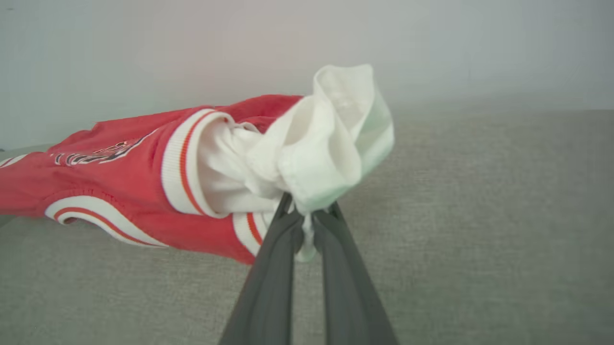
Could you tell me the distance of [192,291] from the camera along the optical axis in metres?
0.161

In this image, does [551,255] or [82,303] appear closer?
[551,255]

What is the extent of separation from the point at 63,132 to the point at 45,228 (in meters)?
0.419

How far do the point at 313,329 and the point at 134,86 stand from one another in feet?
1.495

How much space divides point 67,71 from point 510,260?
2.038ft

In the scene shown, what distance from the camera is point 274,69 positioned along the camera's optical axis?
349mm

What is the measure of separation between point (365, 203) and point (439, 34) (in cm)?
25.9

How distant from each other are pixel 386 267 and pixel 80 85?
553 mm

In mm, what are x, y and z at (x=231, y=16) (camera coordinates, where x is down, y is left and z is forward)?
(-197, 95, 295)

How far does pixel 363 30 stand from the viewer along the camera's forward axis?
29.7 centimetres

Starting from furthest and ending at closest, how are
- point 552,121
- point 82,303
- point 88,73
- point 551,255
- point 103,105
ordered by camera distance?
point 103,105 > point 88,73 > point 552,121 > point 82,303 > point 551,255

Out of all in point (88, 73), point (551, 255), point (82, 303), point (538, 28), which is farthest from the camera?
point (88, 73)

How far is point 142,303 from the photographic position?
161 millimetres

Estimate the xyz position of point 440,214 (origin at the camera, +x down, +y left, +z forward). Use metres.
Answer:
(0.033, -0.098, 0.169)

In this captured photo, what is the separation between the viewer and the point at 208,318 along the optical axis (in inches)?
5.84

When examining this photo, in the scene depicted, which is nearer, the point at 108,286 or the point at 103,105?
the point at 108,286

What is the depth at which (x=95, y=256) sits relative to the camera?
192 millimetres

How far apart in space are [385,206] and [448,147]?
0.292 ft

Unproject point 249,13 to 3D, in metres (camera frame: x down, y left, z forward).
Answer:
(-0.198, 0.071, 0.291)

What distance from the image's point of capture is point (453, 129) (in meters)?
0.227

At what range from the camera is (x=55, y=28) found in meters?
0.315

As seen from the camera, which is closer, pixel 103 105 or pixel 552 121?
pixel 552 121

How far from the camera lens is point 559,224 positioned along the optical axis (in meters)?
0.151
